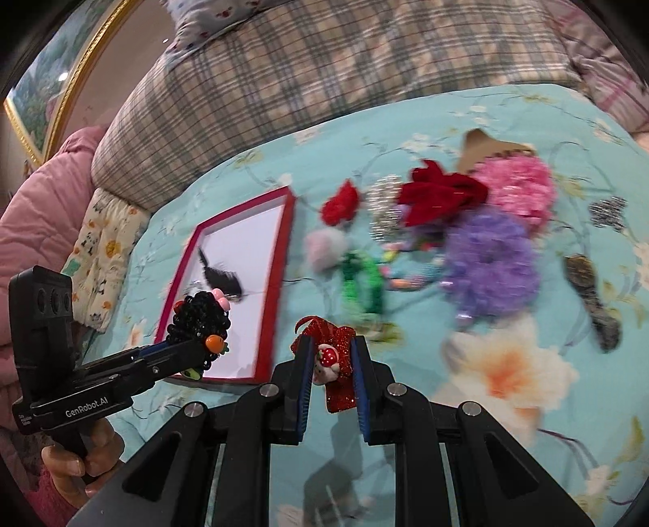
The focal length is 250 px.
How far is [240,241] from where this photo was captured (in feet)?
1.238

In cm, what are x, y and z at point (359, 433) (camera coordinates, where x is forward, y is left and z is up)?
(13.9, -2.0, -10.0)

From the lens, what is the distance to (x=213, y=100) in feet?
1.270

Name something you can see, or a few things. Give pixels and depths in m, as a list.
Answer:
- red glitter clip [338, 388]: 0.116 m

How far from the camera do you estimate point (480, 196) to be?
14.6 centimetres

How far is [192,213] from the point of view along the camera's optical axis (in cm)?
49.8

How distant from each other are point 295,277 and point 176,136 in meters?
0.497

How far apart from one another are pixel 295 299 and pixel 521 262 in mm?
212

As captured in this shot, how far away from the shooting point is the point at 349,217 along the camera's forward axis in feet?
0.925

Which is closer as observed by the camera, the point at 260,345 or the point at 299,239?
the point at 260,345

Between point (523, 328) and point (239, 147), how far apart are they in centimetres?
59.0

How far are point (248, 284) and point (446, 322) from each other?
0.244 m

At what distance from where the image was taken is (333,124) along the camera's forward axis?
406mm

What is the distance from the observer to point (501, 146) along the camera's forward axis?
19.6cm

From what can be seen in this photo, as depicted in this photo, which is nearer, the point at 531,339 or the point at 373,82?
the point at 531,339

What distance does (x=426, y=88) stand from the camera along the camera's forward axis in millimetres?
353

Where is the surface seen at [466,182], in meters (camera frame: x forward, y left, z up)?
(0.163, -0.106, 0.074)

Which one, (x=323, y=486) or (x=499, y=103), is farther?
(x=499, y=103)
